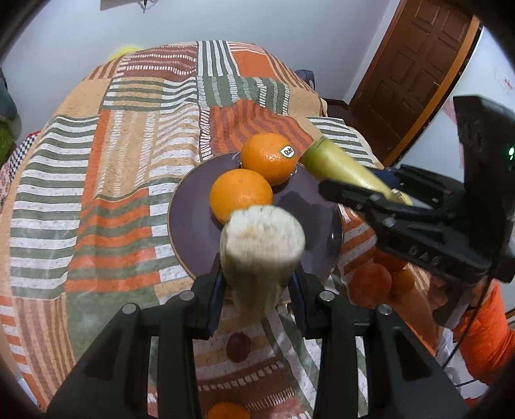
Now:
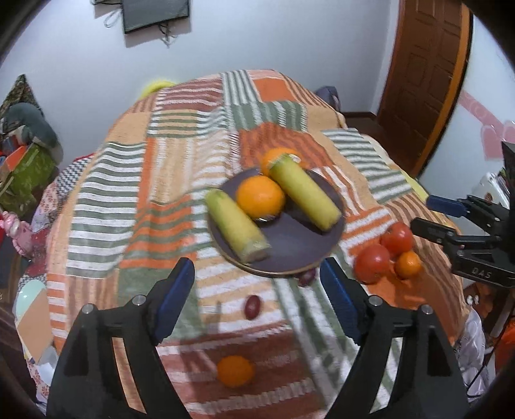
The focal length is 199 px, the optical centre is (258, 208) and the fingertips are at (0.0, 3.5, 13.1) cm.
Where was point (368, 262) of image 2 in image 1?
[366, 282]
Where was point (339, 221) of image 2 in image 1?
[334, 230]
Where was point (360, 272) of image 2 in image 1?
[358, 295]
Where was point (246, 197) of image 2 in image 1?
[223, 195]
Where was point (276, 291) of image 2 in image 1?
[263, 324]
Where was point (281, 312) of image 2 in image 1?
[271, 348]
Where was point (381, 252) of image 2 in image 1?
[383, 274]
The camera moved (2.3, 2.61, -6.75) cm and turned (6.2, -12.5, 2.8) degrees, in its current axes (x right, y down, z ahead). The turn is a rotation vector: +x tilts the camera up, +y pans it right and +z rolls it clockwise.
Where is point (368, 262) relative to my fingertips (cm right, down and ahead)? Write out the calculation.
Match in image 1: (366, 282)
Lens distortion: too large to triangulate
Estimated depth ≈ 19.5 cm
Right of the camera ≈ 12.5 cm
Down from the camera ≈ 6.1 cm
From the fingertips = (right, down, depth) − fingertips = (12.5, 6.1, 19.5) − (0.0, 3.5, 13.1) = (12.5, 2.6, 6.4) cm
Between the fingers? no
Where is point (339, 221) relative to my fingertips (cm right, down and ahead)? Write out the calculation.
Match in image 1: (334, 230)
Lens distortion: small
With the camera's turn undone = (334, 230) rotated by (-6.2, 12.5, -2.8) degrees = (393, 251)
Disparity in x = 393 − 339 = 54 px
Pixels from centre = 393 − 258 = 135 px
Depth = (focal length × move right − pixels from centre × move ahead) ÷ disparity = (199 × 2.3 − 135 × (-6.75)) ÷ 54 = (457.7 − (-911.25)) ÷ 54 = 1368.95 ÷ 54 = 25.4 cm
Right of the camera ≈ 11.0 cm
Down from the camera ≈ 1.8 cm
From the fingertips = (right, down, depth) − fingertips = (11.0, 1.8, 25.4) − (0.0, 3.5, 13.1) = (11.0, -1.7, 12.3) cm
Between the fingers? no
